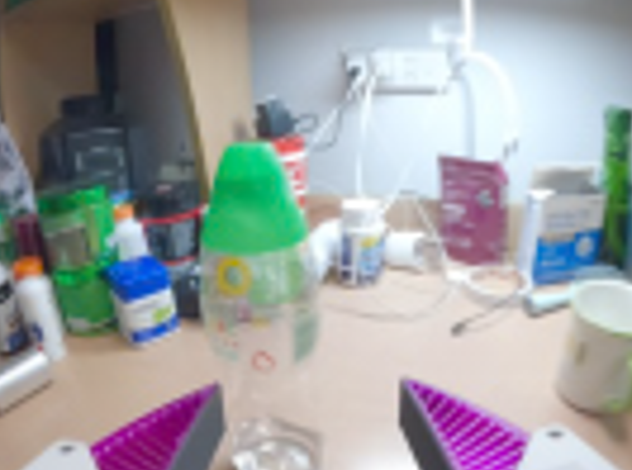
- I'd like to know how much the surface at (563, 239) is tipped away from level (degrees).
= 89
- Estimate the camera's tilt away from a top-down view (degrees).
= 70
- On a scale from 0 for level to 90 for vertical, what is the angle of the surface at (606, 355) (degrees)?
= 87
